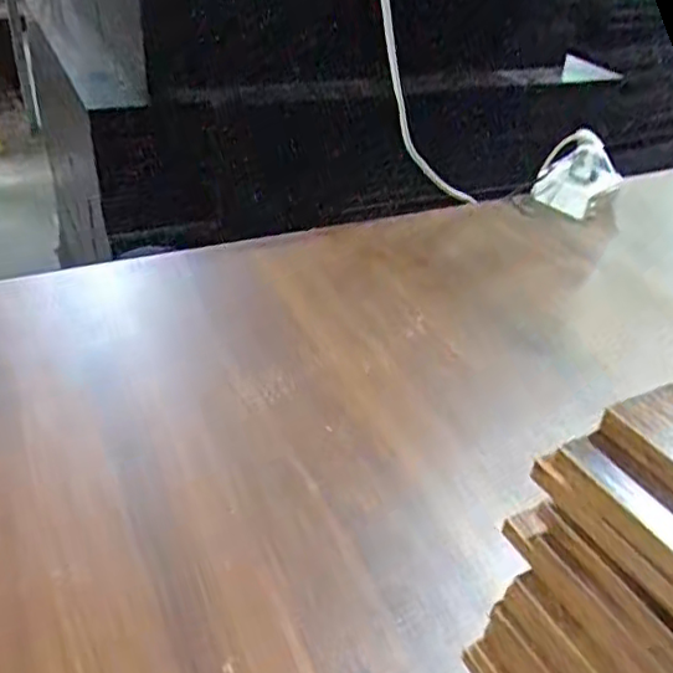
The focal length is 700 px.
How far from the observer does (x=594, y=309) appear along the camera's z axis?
0.80 m

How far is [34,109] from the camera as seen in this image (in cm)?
251.6

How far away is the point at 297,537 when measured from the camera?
52.4 cm

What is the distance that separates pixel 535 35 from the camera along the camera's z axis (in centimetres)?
142.6

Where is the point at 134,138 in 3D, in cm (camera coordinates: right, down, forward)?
(-38.9, -38.2, 134.2)

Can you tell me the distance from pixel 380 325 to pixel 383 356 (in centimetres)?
3.6

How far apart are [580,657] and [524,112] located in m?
1.39

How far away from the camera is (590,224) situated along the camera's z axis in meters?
0.92

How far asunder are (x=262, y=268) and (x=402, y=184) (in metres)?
0.43

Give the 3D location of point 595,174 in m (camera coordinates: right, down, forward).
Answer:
(0.336, -0.210, 0.903)

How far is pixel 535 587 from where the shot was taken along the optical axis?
351 mm

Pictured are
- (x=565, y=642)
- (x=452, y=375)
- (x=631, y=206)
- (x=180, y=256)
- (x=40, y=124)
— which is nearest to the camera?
(x=565, y=642)

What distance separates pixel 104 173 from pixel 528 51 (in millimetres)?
911

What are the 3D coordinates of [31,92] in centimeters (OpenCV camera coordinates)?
(-103.3, -82.7, 235.9)

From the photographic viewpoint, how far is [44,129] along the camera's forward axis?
8.557ft

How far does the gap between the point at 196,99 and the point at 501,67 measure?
25.27 inches

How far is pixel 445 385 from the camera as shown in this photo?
27.71 inches

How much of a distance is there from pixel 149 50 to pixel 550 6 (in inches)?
32.84

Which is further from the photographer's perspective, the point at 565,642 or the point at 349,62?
the point at 349,62

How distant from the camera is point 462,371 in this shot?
2.361 feet

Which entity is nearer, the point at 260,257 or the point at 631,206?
the point at 260,257

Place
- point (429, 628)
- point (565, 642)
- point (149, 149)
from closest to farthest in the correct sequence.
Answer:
point (565, 642) → point (429, 628) → point (149, 149)

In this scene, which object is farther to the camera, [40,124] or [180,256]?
[40,124]
